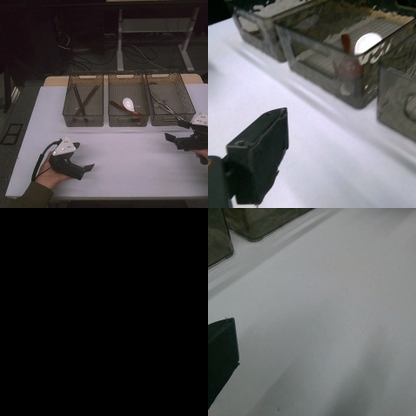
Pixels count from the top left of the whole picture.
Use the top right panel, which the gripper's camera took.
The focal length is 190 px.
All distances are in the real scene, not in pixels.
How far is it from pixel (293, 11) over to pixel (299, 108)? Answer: About 16 centimetres
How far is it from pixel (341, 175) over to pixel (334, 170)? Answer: About 1 centimetre
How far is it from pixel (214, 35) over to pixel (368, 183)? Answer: About 47 centimetres
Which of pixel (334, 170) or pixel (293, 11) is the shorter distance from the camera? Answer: Pixel (334, 170)
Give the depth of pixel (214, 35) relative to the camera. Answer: About 47 centimetres
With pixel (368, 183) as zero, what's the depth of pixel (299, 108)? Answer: About 8 centimetres
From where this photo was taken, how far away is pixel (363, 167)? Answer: About 17 centimetres
